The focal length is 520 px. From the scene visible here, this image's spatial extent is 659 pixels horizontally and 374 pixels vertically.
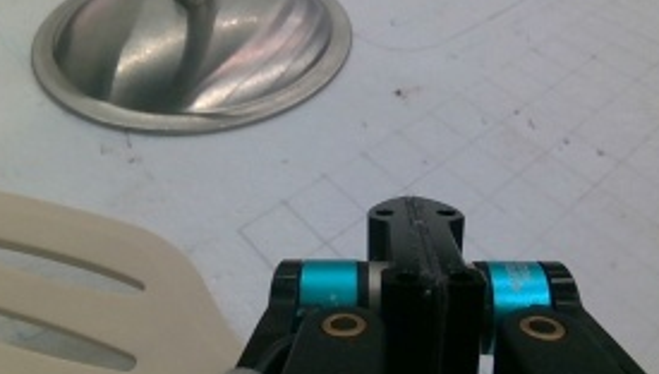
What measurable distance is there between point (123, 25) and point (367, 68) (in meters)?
0.12

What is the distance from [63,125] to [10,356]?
4.77 inches

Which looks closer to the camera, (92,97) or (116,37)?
(92,97)

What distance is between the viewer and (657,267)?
0.564 ft

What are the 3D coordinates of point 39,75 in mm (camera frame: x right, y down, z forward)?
(-124, -47, 233)

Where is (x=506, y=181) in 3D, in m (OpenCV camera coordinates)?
(0.069, -0.002, 0.199)

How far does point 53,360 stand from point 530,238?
149 mm

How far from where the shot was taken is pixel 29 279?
0.13 metres

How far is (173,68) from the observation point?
0.759 feet

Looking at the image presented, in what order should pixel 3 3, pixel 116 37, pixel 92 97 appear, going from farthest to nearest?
pixel 3 3 → pixel 116 37 → pixel 92 97

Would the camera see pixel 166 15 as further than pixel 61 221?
Yes

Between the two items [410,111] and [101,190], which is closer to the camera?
[101,190]

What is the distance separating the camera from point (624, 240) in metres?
0.18

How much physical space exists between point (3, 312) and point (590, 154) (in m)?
0.21

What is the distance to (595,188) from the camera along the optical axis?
197 millimetres

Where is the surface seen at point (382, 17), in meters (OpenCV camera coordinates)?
(0.028, -0.088, 0.278)

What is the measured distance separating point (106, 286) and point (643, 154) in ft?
0.69

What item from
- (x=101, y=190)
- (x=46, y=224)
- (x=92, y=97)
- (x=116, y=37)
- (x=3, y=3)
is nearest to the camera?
(x=46, y=224)

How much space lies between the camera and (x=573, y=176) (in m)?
0.20

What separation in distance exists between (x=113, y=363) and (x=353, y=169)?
10.6 cm

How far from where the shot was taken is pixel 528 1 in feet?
0.97

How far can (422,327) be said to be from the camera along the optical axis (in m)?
0.07

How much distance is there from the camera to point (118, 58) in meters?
0.24
